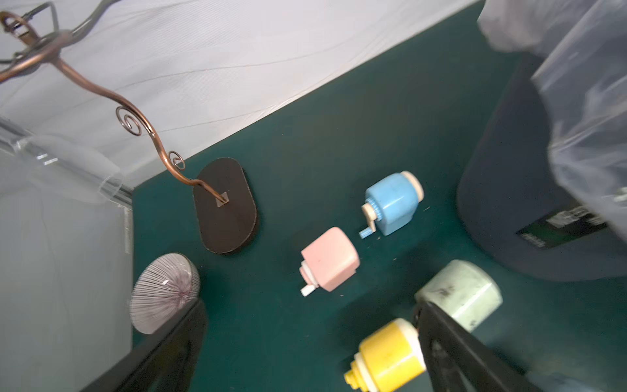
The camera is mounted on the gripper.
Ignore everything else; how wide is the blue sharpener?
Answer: Approximately 87 mm.
